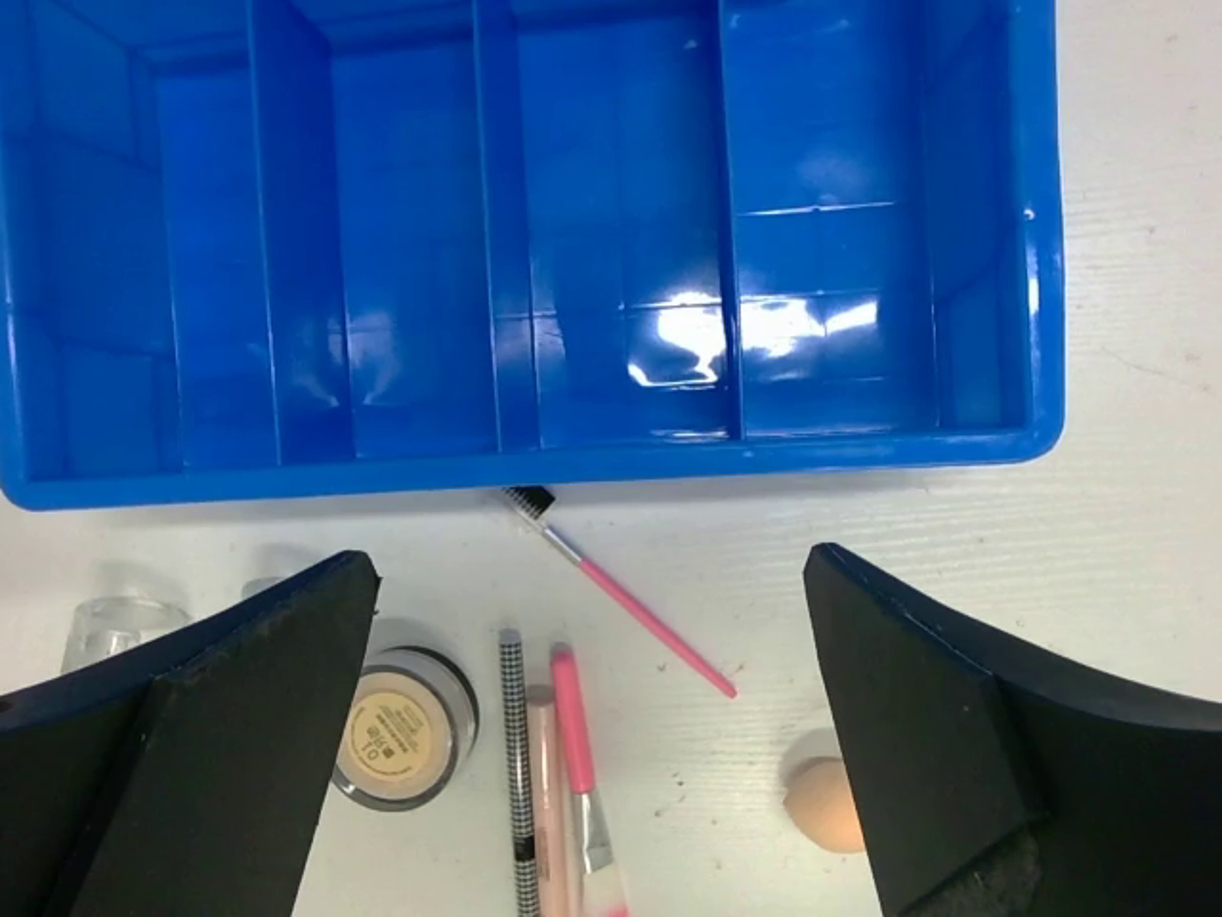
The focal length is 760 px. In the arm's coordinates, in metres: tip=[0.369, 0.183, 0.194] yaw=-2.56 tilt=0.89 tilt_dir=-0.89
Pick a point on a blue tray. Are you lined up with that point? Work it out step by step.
Blue tray: pixel (573, 465)
Spot straight below the gripper: (654, 515)
Gap right in the picture ≈ -0.018 m
Gap up in the picture ≈ 0.020 m
Picture right, in the arm's axes = (cos(yaw), sin(yaw)) = (cos(-2.56), sin(-2.56)) = (-0.836, -0.549)
Picture up, in the arm's axes = (-sin(yaw), cos(yaw)) = (0.549, -0.836)
Move = gap right × picture right + gap up × picture up = -0.018 × (-0.836, -0.549) + 0.020 × (0.549, -0.836) = (0.026, -0.007) m
Target = tip + move = (0.369, 0.183) + (0.026, -0.007) = (0.395, 0.176) m
Length of the move = √(0.026² + (-0.007)²) = 0.027 m
Lined up (within 0.02 m)? 0.027 ≥ 0.02, so no
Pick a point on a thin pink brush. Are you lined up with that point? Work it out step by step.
Thin pink brush: pixel (623, 597)
Spot straight below the gripper: (654, 515)
Gap right in the picture ≈ -0.014 m
Gap up in the picture ≈ -0.034 m
Picture right, in the arm's axes = (cos(yaw), sin(yaw)) = (cos(-2.56), sin(-2.56)) = (-0.836, -0.549)
Picture up, in the arm's axes = (-sin(yaw), cos(yaw)) = (0.549, -0.836)
Move = gap right × picture right + gap up × picture up = -0.014 × (-0.836, -0.549) + (-0.034) × (0.549, -0.836) = (-0.007, 0.036) m
Target = tip + move = (0.369, 0.183) + (-0.007, 0.036) = (0.362, 0.219) m
Length of the move = √((-0.007)² + 0.036²) = 0.037 m
Lined up (within 0.02 m)? 0.037 ≥ 0.02, so no
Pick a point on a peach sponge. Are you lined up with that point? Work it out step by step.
Peach sponge: pixel (825, 803)
Spot straight below the gripper: (654, 515)
Gap right in the picture ≈ 0.064 m
Gap up in the picture ≈ -0.109 m
Picture right, in the arm's axes = (cos(yaw), sin(yaw)) = (cos(-2.56), sin(-2.56)) = (-0.836, -0.549)
Picture up, in the arm's axes = (-sin(yaw), cos(yaw)) = (0.549, -0.836)
Move = gap right × picture right + gap up × picture up = 0.064 × (-0.836, -0.549) + (-0.109) × (0.549, -0.836) = (-0.113, 0.056) m
Target = tip + move = (0.369, 0.183) + (-0.113, 0.056) = (0.256, 0.239) m
Length of the move = √((-0.113)² + 0.056²) = 0.126 m
Lined up (within 0.02 m)? 0.126 ≥ 0.02, so no
